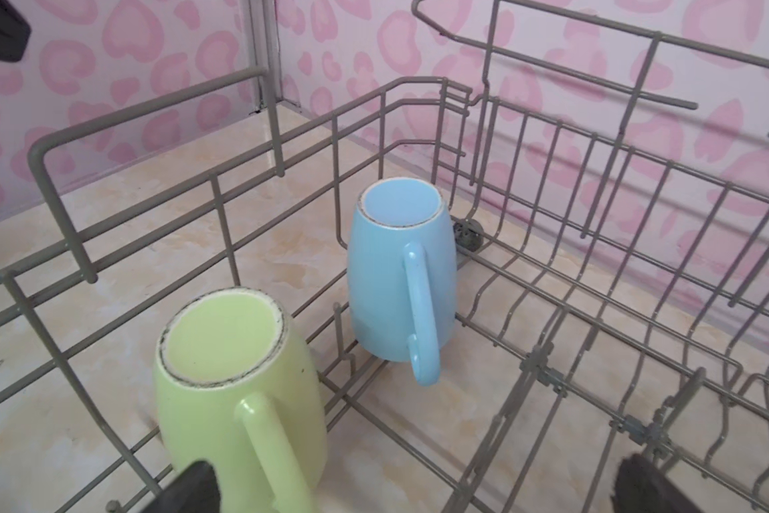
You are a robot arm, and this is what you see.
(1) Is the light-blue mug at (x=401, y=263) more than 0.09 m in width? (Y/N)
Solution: N
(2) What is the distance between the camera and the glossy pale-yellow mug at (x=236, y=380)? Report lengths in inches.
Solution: about 7.5 in
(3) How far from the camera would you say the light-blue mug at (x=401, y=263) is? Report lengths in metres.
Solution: about 0.277 m
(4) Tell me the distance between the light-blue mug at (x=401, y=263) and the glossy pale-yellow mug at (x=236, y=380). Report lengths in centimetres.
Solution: about 11.7 cm
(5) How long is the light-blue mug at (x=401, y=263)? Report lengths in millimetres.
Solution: about 121 mm
